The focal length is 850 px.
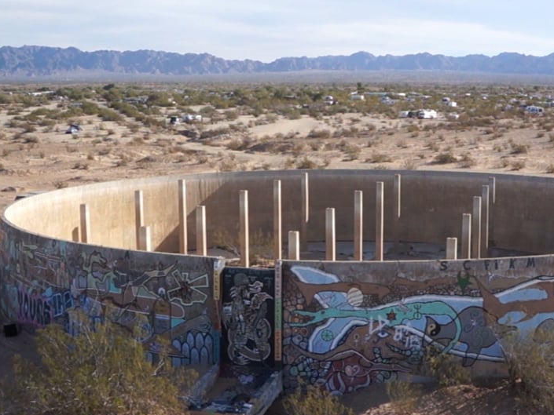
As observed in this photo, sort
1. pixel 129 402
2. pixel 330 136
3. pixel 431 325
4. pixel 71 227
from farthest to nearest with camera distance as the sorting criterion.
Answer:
1. pixel 330 136
2. pixel 71 227
3. pixel 431 325
4. pixel 129 402

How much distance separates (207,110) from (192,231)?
41.1 meters

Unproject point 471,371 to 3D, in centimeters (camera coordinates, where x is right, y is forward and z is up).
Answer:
(258, 1111, -218)

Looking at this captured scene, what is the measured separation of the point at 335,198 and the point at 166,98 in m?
52.0

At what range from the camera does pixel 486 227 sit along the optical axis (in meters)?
19.5

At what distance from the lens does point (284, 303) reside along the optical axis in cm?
1135

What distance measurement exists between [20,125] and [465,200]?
114 ft

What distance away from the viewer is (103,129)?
47.9 meters

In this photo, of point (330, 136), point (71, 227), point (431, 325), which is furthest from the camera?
point (330, 136)

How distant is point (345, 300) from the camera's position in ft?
36.5

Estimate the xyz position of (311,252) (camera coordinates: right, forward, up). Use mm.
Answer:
(845, 20698, -1091)

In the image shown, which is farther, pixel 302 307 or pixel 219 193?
pixel 219 193

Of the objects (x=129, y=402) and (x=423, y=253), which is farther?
(x=423, y=253)

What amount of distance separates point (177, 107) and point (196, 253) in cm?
4712

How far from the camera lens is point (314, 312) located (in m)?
11.2

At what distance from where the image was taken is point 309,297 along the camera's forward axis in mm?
11259

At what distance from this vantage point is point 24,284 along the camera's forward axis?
45.9 ft

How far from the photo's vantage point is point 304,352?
37.2ft

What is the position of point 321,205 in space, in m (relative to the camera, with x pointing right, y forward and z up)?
(1.11, 21.34, 0.04)

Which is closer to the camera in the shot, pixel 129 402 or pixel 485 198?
pixel 129 402

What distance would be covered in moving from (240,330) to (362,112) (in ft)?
167

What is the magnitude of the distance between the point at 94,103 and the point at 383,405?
183 ft

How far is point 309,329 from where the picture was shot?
1126 cm
